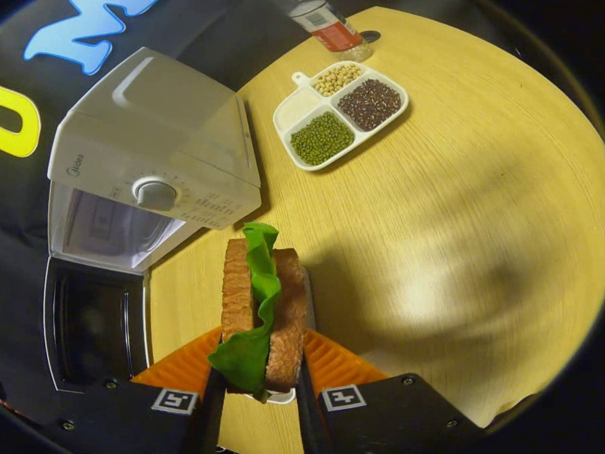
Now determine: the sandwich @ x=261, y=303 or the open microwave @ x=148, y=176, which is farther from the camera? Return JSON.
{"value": "open microwave"}
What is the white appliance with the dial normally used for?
It is normally used for heating food.
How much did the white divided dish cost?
I can't tell its price from the photo.
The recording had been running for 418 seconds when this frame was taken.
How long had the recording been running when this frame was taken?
418 seconds
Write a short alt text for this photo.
A gripper with orange fingers holds a sandwich over a wooden table, near an open microwave and a divided dish of beans.
